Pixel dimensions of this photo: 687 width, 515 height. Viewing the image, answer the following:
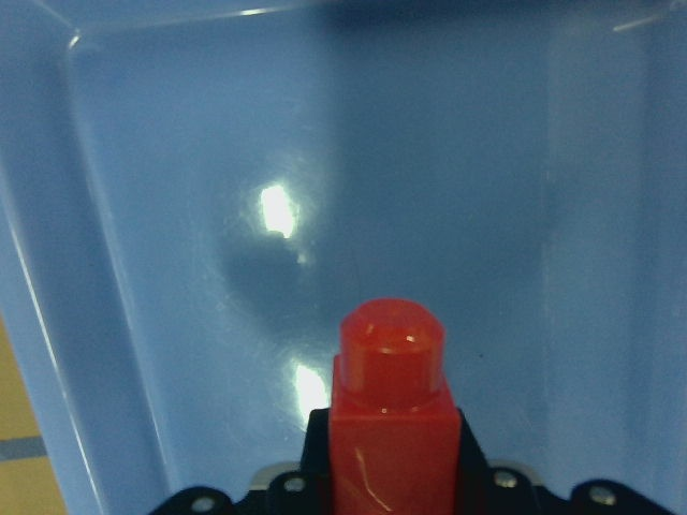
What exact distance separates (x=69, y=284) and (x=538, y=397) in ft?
0.630

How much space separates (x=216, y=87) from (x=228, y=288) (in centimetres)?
7.5

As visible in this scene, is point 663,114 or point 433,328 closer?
point 433,328

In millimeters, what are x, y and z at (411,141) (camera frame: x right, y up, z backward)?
(21, 42, -180)

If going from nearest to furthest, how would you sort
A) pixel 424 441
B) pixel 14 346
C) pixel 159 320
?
1. pixel 424 441
2. pixel 14 346
3. pixel 159 320

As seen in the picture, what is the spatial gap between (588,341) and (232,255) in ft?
0.487

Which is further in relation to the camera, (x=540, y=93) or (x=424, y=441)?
(x=540, y=93)

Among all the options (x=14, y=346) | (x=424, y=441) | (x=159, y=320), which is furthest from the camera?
(x=159, y=320)

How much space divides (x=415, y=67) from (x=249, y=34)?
57mm

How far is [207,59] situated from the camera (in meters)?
0.169

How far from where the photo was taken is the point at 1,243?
15.9cm

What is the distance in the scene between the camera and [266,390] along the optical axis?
8.42 inches

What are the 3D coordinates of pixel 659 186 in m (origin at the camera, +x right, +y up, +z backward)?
(0.113, 0.026, -0.184)

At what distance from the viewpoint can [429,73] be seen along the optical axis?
171 mm

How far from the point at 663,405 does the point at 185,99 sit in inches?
8.96

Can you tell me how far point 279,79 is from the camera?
0.171m

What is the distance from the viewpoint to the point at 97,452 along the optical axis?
19.2 cm

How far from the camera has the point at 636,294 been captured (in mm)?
199

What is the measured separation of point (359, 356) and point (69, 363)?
117mm

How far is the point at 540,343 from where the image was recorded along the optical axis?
0.685ft

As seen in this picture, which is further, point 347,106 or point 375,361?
point 347,106

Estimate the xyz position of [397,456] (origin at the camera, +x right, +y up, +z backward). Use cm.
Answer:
(1.1, -4.9, -12.3)

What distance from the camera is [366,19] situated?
166 millimetres
